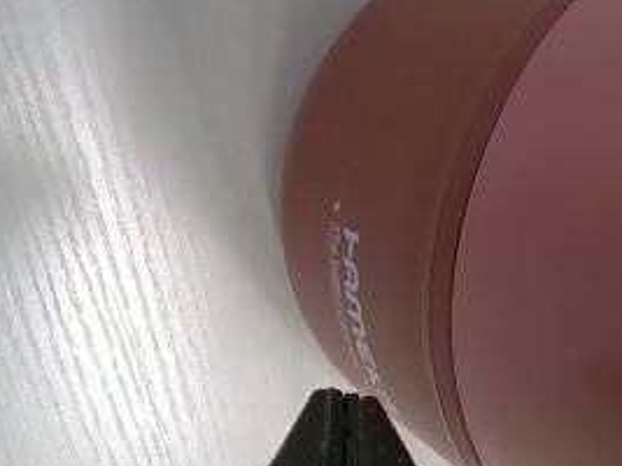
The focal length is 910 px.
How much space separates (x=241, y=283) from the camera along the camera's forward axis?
25.5 centimetres

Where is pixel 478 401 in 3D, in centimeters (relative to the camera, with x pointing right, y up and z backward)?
(3.2, -3.2, -16.7)

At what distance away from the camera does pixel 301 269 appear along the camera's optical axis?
24.5 centimetres

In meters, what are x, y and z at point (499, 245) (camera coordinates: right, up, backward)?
(0.033, -0.002, -0.160)

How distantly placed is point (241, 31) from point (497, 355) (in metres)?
0.121

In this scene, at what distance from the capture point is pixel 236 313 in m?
0.256

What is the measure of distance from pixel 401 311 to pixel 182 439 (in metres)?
0.098

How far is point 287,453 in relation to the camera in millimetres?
113

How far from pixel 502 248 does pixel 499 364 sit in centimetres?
2.1

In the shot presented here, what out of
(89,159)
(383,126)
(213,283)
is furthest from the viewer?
(213,283)

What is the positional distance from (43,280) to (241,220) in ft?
0.178

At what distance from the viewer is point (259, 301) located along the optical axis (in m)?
0.259

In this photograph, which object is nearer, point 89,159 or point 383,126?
point 383,126

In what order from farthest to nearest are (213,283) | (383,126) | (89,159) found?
(213,283)
(89,159)
(383,126)

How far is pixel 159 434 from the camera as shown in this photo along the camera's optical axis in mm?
254

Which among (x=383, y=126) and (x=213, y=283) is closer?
(x=383, y=126)

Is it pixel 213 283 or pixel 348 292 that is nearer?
pixel 348 292

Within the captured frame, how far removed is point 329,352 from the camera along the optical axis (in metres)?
0.255

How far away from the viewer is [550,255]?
0.148 m

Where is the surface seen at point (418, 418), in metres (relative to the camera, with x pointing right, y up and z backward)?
(0.024, -0.042, -0.200)

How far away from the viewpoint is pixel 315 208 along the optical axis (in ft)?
0.754

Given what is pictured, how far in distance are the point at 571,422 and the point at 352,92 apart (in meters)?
0.110

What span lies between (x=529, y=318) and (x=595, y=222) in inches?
0.80
